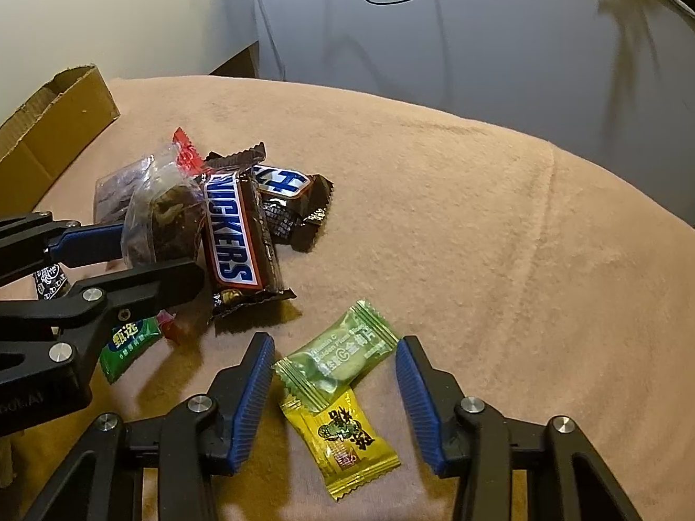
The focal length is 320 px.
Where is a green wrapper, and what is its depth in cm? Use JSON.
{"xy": [317, 373], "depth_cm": 11.6}
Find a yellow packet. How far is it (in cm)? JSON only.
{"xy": [343, 442], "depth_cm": 9.9}
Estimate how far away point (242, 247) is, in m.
0.125
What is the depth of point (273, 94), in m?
0.227
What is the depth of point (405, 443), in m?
0.103
